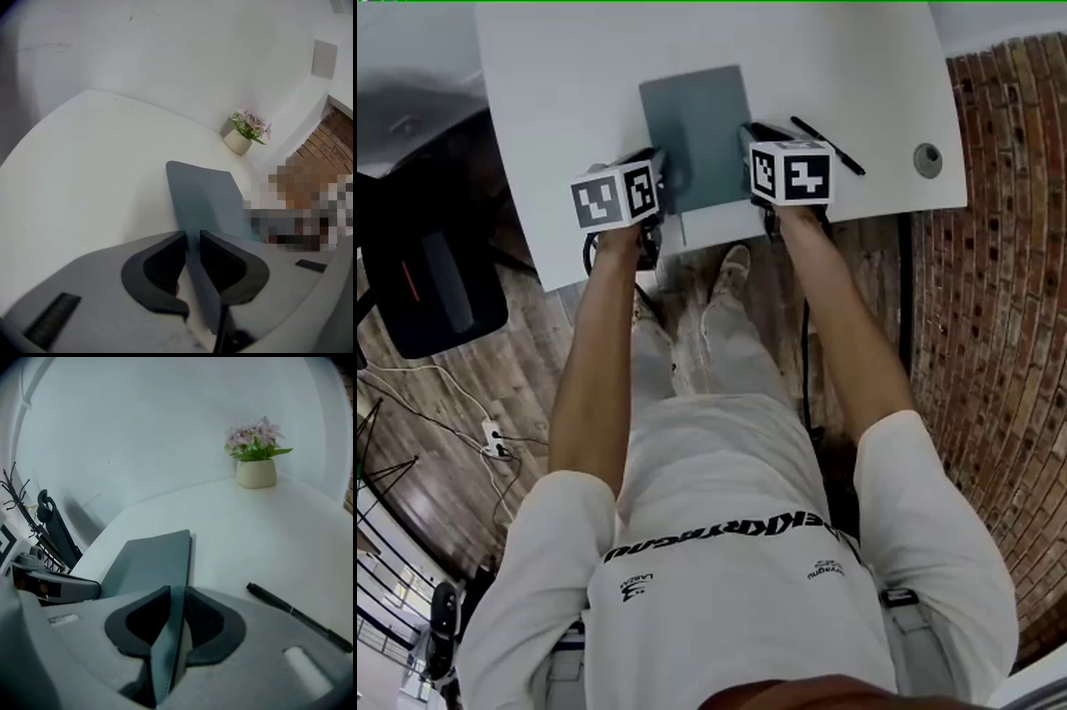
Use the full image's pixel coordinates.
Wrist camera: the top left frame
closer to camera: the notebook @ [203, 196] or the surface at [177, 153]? the notebook @ [203, 196]
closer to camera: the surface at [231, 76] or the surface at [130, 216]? the surface at [130, 216]
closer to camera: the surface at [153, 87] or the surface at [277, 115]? the surface at [153, 87]
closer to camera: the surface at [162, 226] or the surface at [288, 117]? the surface at [162, 226]
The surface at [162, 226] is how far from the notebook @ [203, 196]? around 72 millimetres
